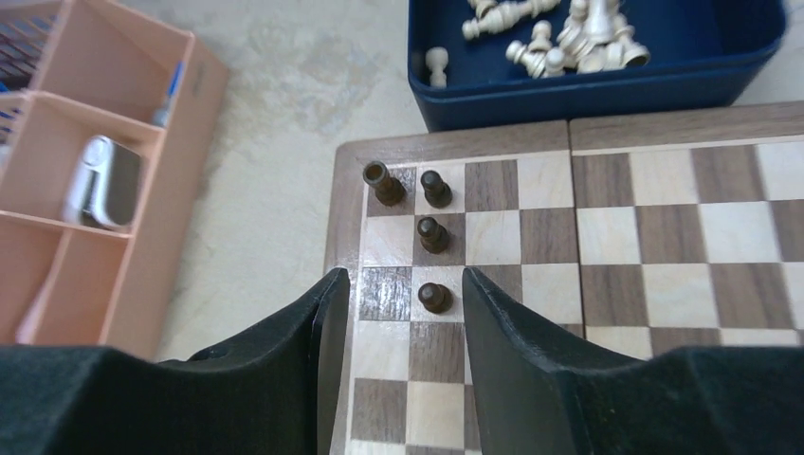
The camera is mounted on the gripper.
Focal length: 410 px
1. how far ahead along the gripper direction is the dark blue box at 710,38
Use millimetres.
Around 165 millimetres forward.
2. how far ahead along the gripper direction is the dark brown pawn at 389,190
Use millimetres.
Around 85 millimetres forward.
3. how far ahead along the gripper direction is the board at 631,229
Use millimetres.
Around 50 millimetres forward.
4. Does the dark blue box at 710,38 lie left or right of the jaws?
Right, that's it.
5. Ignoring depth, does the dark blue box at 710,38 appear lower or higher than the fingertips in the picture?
In the picture, the dark blue box at 710,38 appears higher than the fingertips.
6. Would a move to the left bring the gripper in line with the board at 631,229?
No.
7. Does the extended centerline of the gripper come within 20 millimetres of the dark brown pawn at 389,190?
No.
